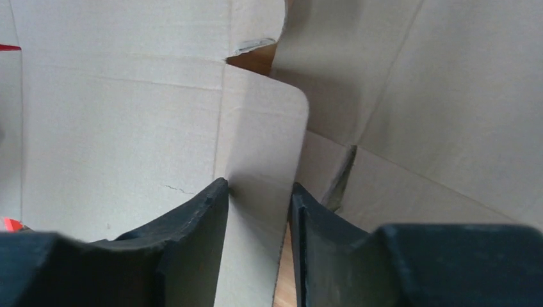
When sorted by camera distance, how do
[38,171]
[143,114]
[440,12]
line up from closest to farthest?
[440,12]
[143,114]
[38,171]

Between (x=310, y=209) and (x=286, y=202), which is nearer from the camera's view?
(x=310, y=209)

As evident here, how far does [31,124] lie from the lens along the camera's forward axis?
262mm

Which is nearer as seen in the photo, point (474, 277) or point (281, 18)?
point (474, 277)

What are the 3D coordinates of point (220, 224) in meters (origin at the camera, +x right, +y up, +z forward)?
(-0.023, -0.035, 0.133)

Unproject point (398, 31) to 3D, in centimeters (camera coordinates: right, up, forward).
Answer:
(6.1, 5.7, 12.9)

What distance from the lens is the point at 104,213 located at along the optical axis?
0.213 m

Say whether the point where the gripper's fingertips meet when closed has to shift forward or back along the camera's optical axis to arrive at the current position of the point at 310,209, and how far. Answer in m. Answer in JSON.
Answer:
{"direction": "back", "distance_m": 0.050}

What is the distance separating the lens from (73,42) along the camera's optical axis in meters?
0.212

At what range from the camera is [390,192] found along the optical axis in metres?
0.140

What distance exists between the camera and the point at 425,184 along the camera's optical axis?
5.37 inches

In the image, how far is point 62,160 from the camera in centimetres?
24.1

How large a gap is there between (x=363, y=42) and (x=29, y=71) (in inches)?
11.54

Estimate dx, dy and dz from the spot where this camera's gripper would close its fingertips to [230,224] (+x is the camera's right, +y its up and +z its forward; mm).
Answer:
(-15, -22, 1)

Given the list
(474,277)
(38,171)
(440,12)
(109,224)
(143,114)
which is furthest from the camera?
(38,171)

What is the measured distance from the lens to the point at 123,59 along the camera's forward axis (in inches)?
7.12

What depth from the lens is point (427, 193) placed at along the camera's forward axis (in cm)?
13.5

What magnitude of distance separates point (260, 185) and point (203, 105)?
0.055 m

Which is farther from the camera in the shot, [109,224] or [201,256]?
[109,224]

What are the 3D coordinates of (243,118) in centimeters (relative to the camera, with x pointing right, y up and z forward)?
(-1.3, 1.7, 13.8)

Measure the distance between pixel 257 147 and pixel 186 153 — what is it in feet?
0.170

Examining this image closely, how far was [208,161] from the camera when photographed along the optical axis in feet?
0.508

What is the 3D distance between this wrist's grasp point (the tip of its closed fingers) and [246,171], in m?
0.013

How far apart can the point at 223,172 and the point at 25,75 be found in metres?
0.247

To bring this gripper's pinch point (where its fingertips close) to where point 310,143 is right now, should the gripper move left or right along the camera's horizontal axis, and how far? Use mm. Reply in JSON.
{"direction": "right", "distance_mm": 30}

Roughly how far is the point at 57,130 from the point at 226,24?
19.9 cm
